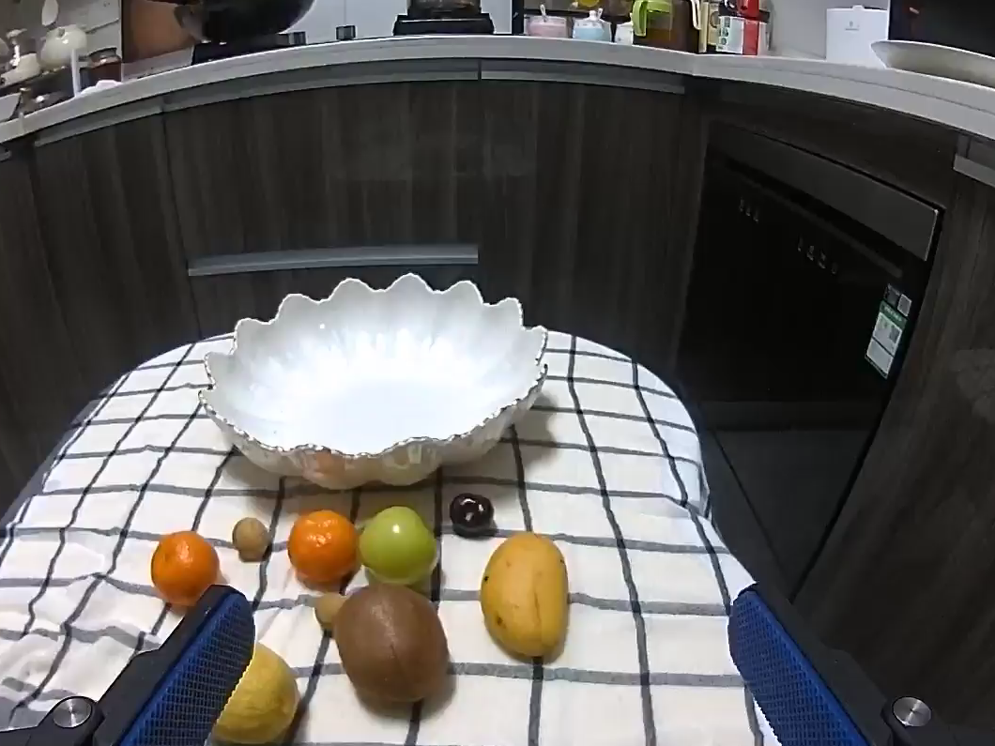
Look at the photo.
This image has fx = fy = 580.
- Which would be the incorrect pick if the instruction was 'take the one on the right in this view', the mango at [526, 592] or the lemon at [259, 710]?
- The lemon.
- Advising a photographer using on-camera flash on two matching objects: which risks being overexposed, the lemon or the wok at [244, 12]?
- The lemon.
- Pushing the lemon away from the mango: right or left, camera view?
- Left.
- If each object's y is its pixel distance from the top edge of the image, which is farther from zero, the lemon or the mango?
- The lemon.
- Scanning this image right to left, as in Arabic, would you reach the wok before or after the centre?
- After.
